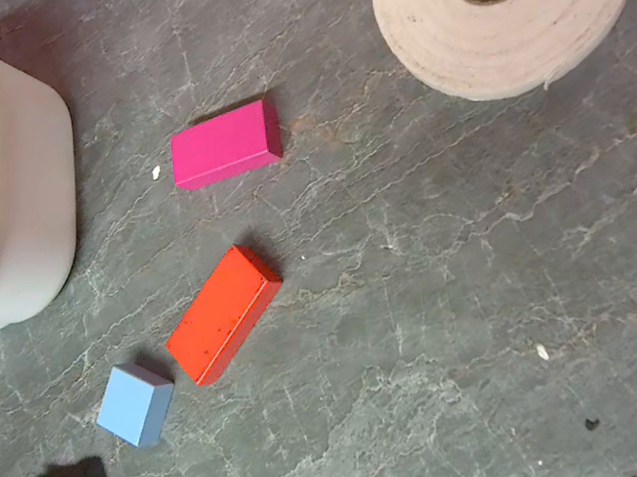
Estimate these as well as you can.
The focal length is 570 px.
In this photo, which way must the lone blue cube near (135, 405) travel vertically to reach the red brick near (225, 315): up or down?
up
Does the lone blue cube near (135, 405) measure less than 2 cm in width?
no
